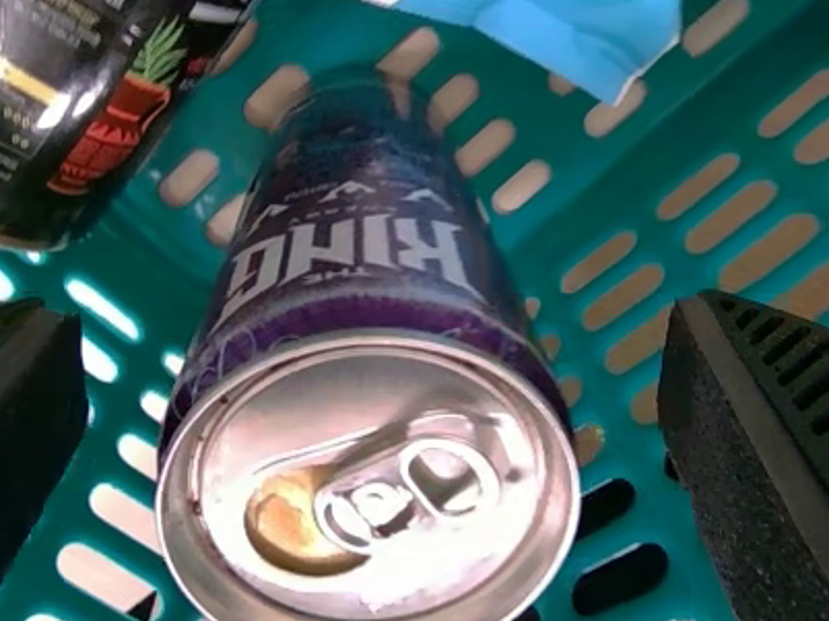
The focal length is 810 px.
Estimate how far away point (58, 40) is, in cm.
15.7
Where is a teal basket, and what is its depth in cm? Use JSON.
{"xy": [813, 161], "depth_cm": 19.4}
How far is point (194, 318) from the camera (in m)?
0.244
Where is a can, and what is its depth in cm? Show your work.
Pixel: (370, 485)
Edge pixels: (207, 319), (573, 460)
Size in pixels = sqrt((573 - 207)^2 + (460 - 319)^2) = 392 px
Actual size: about 5.1 cm
Distance from the camera = focal length * actual size / size in pixels = 810 * 5.1 / 392 = 10.5 cm
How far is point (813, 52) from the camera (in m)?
0.216
